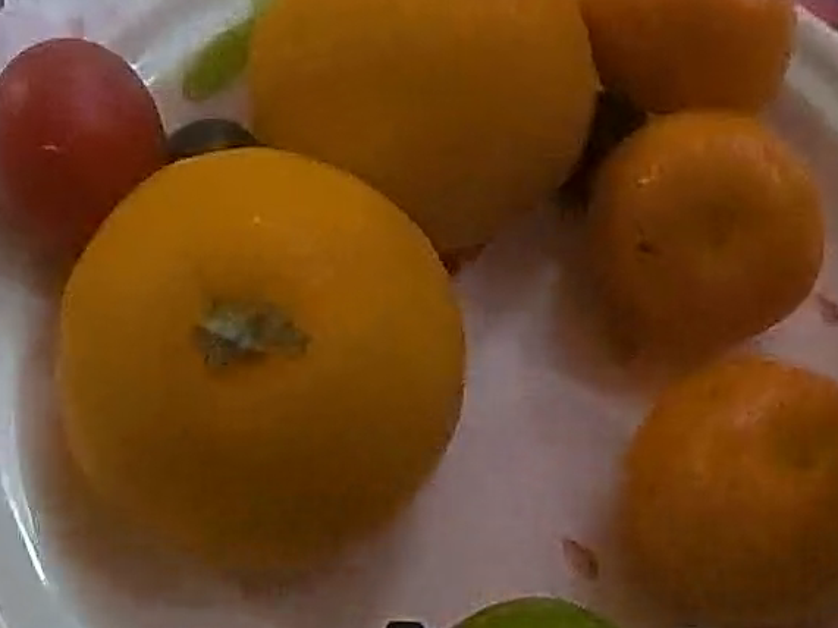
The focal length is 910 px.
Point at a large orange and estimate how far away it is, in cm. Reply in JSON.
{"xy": [259, 325], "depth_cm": 10.7}
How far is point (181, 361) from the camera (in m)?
0.104
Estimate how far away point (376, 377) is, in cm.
11.5
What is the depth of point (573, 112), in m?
0.151
